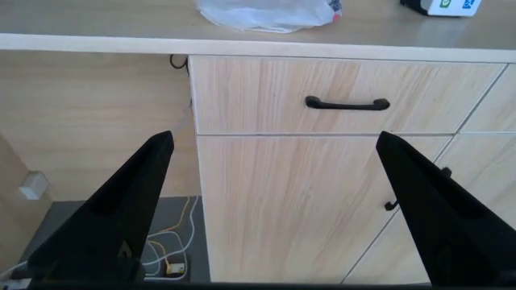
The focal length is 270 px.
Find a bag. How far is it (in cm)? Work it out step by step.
Location: (280, 16)
Opposite edges: (204, 16), (339, 16)
Size in the image = 339 - 204 = 135 px
Physical size ≈ 17.9 cm
Distance from the camera = focal length × physical size / size in the image = 270 × 17.9 / 135 = 35.8 cm
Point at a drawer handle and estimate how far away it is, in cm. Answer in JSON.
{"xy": [380, 105], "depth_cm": 39.6}
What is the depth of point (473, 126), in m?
0.456
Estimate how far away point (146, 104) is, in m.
0.916
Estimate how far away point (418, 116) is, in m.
0.429
